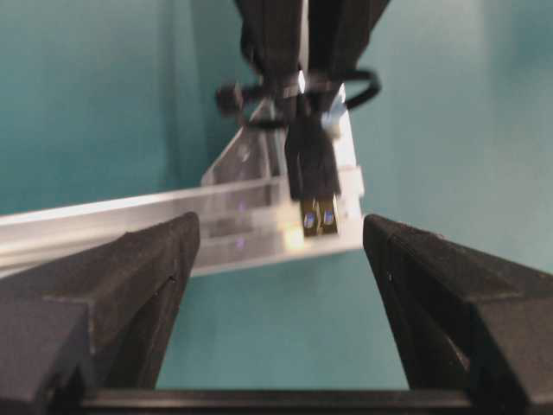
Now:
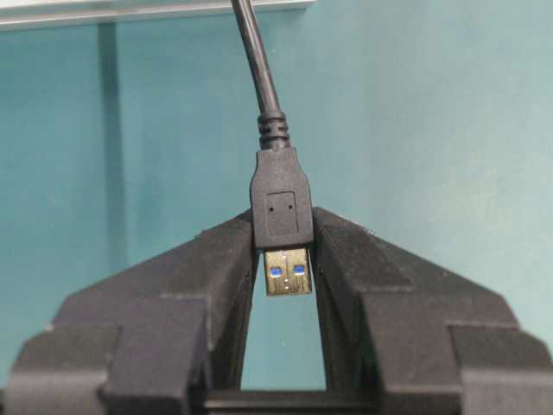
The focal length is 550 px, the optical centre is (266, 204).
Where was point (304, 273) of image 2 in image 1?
moved
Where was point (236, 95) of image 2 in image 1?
[286, 337]
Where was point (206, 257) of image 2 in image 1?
on the gripper
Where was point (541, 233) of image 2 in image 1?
out of view
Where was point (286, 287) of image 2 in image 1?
moved
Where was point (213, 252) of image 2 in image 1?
on the gripper
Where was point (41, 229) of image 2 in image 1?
out of view
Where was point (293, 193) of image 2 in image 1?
moved
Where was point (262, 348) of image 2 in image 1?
out of view
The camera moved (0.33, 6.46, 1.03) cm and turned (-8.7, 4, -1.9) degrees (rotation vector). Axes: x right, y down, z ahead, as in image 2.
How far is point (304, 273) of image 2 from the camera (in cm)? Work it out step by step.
In image 1: it moved, so can't triangulate
Estimated depth ~ 12.9 cm
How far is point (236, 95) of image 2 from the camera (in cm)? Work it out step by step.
In image 1: (286, 337)
Lens distortion: small
With the camera's turn undone = (286, 337) rotated by (8.7, -4, 1.9) degrees = (245, 251)
Shift in y = 251 - 95 = 156 px
Pixels from centre = 251 - 204 = 47 px
Depth = (focal length * move down - pixels from centre * move ahead) / shift = (550 * 6.46 - 47 * 1.03) / 156 = (3553 - 48.41) / 156 = 3504.59 / 156 = 22.5 cm
